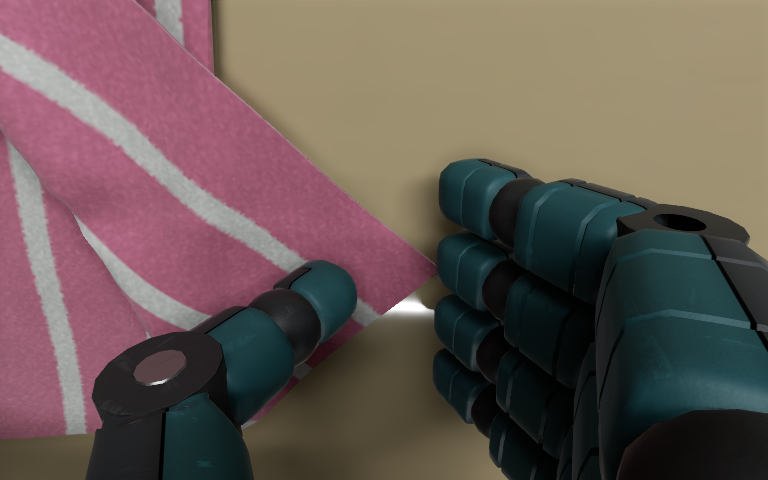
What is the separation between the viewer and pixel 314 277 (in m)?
0.156

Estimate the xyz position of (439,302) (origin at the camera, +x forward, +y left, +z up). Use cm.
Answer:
(17.3, -2.3, -2.6)

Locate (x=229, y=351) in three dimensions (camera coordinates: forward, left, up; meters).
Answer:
(0.119, 0.044, -0.032)

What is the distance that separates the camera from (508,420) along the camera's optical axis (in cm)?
14.9

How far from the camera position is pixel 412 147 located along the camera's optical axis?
178mm

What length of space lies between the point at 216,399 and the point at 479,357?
0.090 m

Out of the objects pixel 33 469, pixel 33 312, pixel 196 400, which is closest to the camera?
pixel 196 400

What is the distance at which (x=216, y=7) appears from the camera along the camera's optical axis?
15.4 cm

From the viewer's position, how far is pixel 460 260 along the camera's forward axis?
14.9cm

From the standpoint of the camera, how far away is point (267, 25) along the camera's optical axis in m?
0.157

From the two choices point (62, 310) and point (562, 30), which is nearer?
point (562, 30)

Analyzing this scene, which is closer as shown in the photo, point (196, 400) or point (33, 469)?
point (196, 400)

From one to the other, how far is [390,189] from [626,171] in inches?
4.16

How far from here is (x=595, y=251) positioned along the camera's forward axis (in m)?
0.098

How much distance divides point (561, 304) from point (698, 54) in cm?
13.0

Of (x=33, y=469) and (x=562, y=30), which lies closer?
(x=562, y=30)

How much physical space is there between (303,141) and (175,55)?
2.15 inches

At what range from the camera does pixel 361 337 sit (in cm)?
22.0

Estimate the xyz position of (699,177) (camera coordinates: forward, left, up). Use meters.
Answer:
(0.188, -0.142, 0.028)

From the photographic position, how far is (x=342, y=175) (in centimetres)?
18.2

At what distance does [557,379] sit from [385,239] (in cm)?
9.8

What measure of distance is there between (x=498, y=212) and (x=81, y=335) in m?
0.215

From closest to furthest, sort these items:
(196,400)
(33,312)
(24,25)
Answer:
(196,400) → (24,25) → (33,312)
